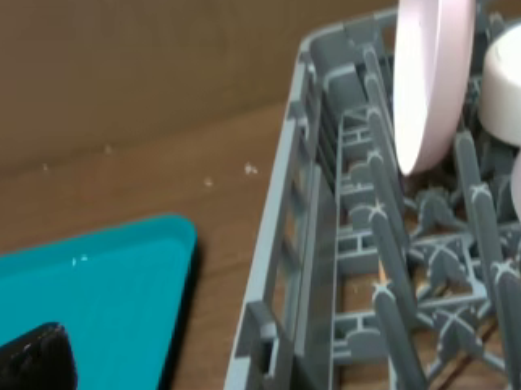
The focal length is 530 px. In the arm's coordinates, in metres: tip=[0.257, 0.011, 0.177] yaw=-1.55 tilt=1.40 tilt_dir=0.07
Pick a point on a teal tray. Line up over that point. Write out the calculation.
Teal tray: pixel (102, 282)
Spot straight below the gripper: below the picture
Error right in the picture: about -0.257 m
Error up in the picture: about 0.249 m
Picture right, in the arm's axes = (cos(yaw), sin(yaw)) = (cos(-1.55), sin(-1.55)) = (0.021, -1.000)
Picture up, in the arm's axes = (-sin(yaw), cos(yaw)) = (1.000, 0.021)
Move = error right * picture right + error up * picture up = -0.257 * (0.021, -1.000) + 0.249 * (1.000, 0.021) = (0.244, 0.262) m
New position = tip + move = (0.257, 0.011) + (0.244, 0.262) = (0.501, 0.273) m
Length of the move = sqrt(0.244^2 + 0.262^2) = 0.358 m
Lined up already (within 0.02 m)? 0.358 >= 0.02, so no
